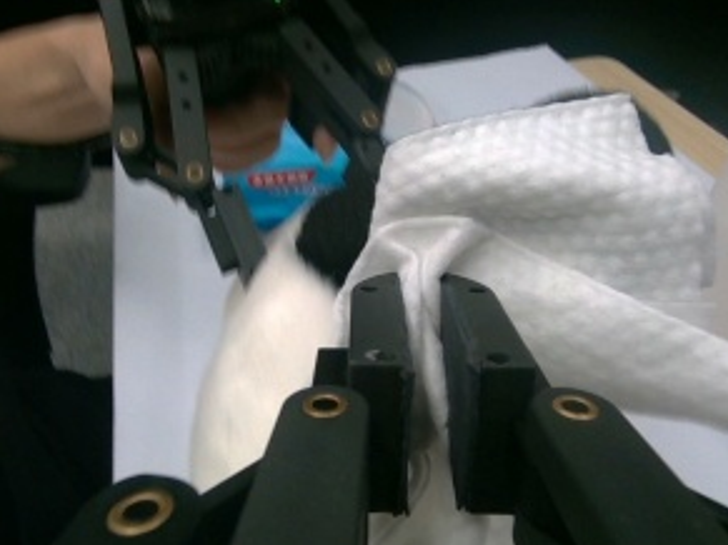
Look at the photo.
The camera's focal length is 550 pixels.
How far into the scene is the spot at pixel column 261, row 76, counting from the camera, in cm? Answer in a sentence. I'd estimate 22.4 cm.
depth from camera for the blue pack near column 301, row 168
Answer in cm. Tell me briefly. Roughly 38.4 cm from the viewpoint.
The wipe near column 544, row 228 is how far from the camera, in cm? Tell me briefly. Close to 13.0 cm.
